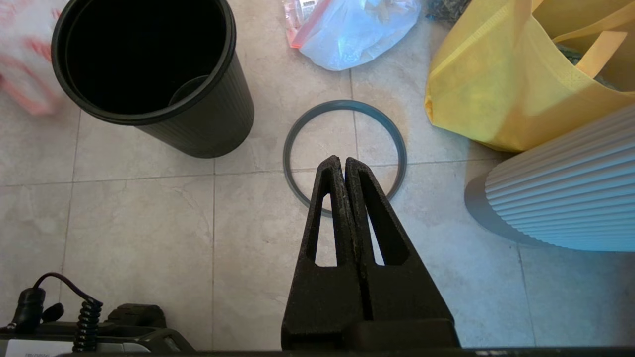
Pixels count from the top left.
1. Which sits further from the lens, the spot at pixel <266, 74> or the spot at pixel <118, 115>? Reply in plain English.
The more distant is the spot at pixel <266, 74>.
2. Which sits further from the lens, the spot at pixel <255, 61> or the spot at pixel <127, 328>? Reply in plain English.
The more distant is the spot at pixel <255, 61>.
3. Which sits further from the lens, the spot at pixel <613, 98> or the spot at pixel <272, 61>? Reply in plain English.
The more distant is the spot at pixel <272, 61>.
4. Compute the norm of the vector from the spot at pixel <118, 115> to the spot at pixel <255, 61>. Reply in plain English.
Somewhere around 0.381 m.
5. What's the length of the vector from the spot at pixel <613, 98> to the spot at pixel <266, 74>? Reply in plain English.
Roughly 0.599 m in a straight line.
